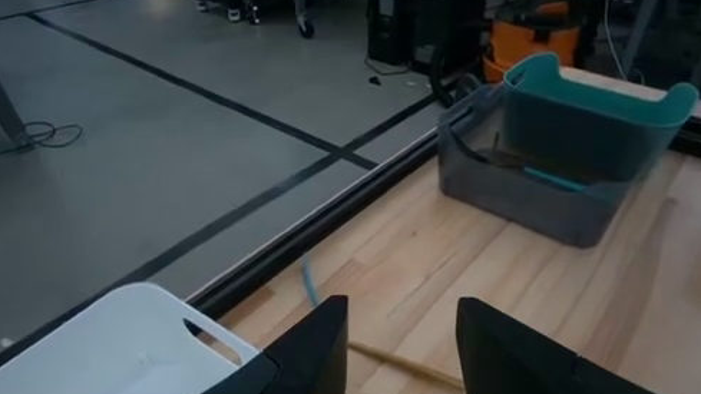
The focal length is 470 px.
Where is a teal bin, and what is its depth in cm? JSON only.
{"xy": [588, 132], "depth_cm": 50.5}
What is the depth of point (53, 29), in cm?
349.1
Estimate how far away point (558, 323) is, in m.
0.382
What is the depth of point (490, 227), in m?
0.473
